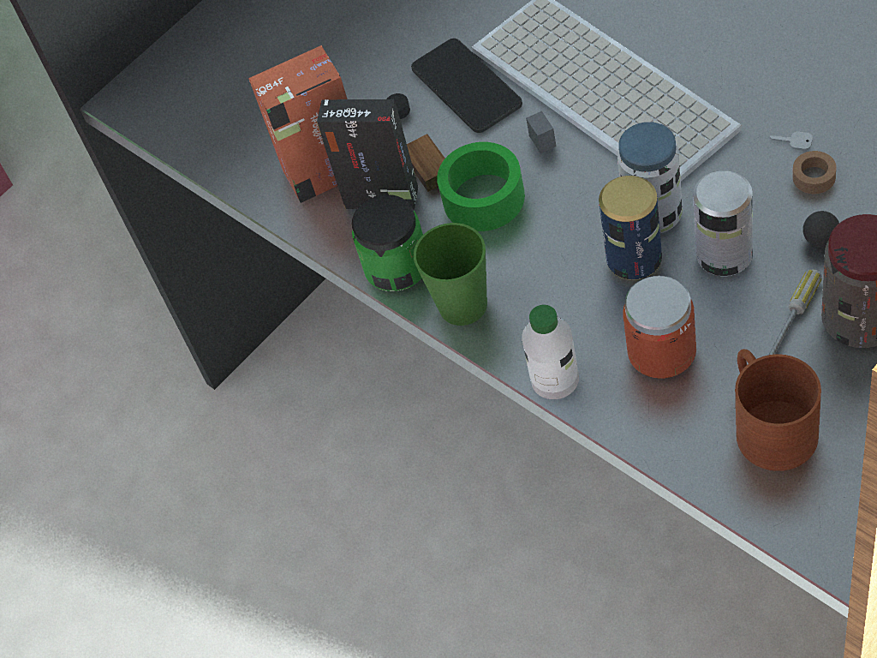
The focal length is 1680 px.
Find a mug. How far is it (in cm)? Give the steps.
Position in the image: (777, 402)
Edges: (773, 469), (780, 355)
Apparent size = sqrt((780 - 773)^2 + (469 - 355)^2) = 114 px
Physical size: about 12.5 cm
Depth = focal length * physical size / apparent size = 1680 * 12.5 / 114 = 184.2 cm
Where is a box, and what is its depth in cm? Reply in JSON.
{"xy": [297, 117], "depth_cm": 202.2}
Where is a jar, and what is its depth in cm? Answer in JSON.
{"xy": [654, 165], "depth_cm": 191.5}
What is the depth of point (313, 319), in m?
2.927
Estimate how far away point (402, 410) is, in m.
2.793
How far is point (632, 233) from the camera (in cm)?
191.1
